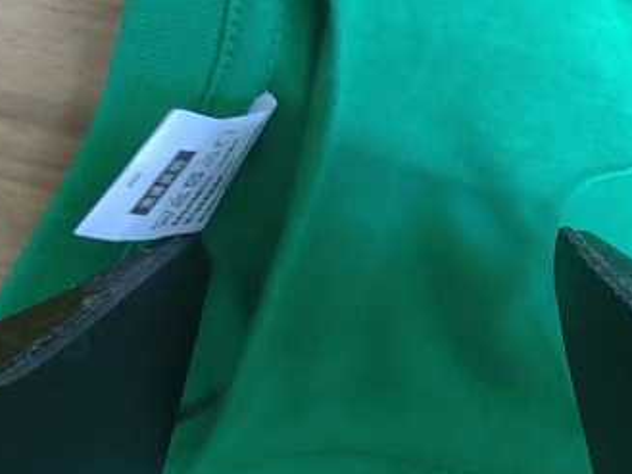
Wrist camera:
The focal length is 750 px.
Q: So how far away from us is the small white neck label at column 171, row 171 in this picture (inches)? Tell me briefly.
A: Maybe 5.0 in.
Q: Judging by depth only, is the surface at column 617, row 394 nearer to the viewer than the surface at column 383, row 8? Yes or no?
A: yes
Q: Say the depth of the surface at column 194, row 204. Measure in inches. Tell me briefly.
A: Maybe 5.4 in.
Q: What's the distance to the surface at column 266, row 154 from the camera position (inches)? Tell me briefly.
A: 5.7 in or so.
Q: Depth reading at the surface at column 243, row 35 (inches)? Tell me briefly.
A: Roughly 5.3 in.
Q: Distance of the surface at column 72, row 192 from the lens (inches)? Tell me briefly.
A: About 5.5 in from the camera.
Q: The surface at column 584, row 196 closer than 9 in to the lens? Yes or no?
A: yes
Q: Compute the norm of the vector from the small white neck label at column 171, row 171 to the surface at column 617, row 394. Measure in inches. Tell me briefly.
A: Approximately 3.1 in.
